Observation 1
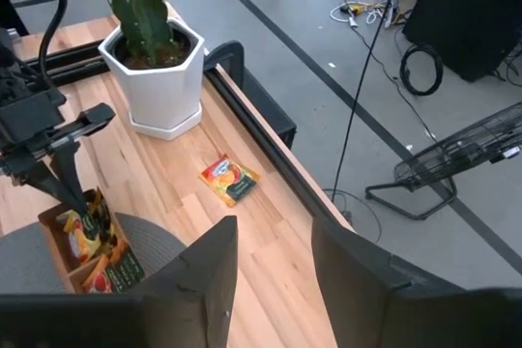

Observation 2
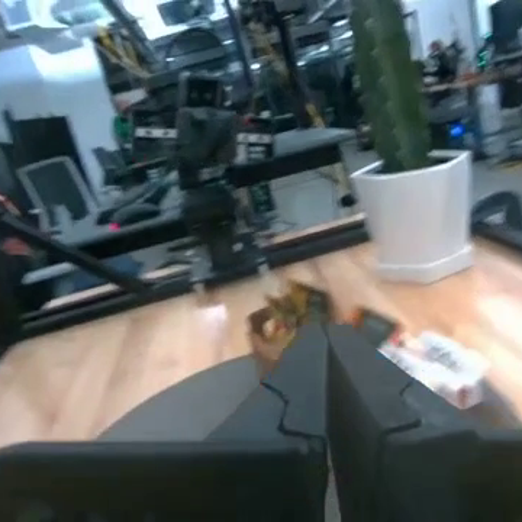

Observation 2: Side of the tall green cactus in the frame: right.
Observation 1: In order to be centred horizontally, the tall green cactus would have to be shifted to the right.
